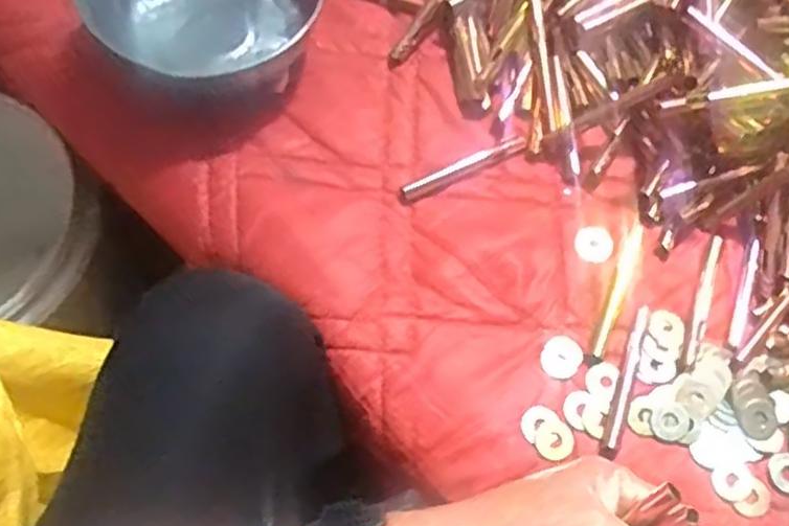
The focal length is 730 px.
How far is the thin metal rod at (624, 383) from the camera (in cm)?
41.1
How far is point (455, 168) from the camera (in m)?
0.458
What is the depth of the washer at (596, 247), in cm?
45.0
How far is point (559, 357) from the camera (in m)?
0.417
